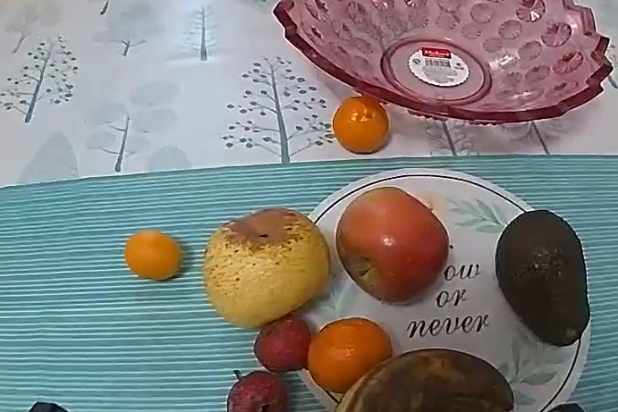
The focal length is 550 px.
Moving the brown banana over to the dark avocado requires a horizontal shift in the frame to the right.
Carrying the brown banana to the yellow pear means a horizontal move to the left in the frame.
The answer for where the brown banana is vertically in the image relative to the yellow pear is down.
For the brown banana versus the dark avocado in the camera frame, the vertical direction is down.
